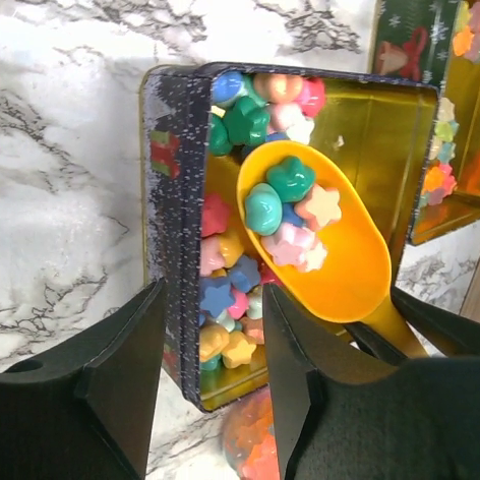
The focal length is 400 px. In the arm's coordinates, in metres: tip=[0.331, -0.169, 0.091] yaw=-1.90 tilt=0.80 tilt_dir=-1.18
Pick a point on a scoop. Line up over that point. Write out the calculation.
Scoop: pixel (347, 292)
Spot straight below the gripper: (127, 232)
Error right in the image ≈ 0.104 m
Error up in the image ≈ -0.043 m
Image right, in the arm's axes = (cos(yaw), sin(yaw)) = (cos(-1.90), sin(-1.90)) = (-0.323, -0.946)
Image up, in the arm's axes = (-sin(yaw), cos(yaw)) = (0.946, -0.323)
Move = error right × image right + error up × image up = 0.104 × (-0.323, -0.946) + (-0.043) × (0.946, -0.323) = (-0.074, -0.084) m
New position = tip + move = (0.331, -0.169) + (-0.074, -0.084) = (0.257, -0.253) m
Distance to move = √((-0.074)² + (-0.084)²) = 0.112 m
Lined up before moving (within 0.02 m)? 0.112 ≥ 0.02, so no
